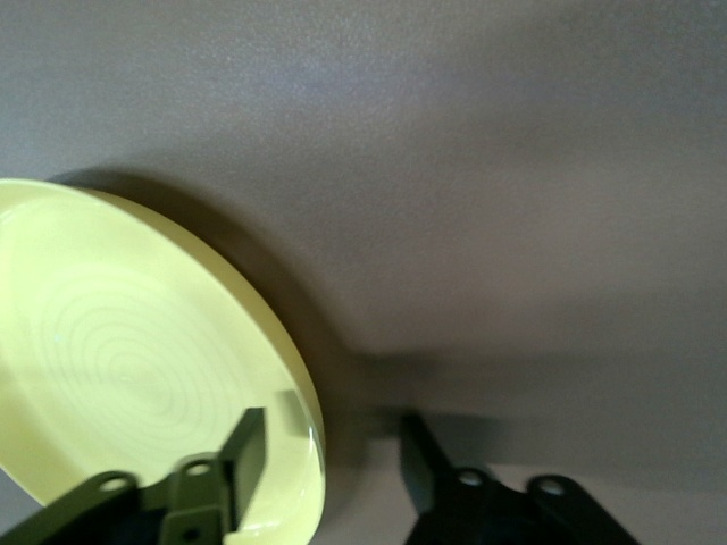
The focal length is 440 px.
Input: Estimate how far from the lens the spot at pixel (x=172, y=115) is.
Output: 5.0 inches
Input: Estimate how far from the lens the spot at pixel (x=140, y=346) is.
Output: 6.7 inches
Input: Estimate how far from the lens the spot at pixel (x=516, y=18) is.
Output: 3.7 inches
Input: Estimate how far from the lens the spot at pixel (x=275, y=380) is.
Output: 6.0 inches
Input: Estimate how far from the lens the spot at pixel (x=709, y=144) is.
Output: 3.7 inches
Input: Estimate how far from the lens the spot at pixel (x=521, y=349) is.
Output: 4.9 inches
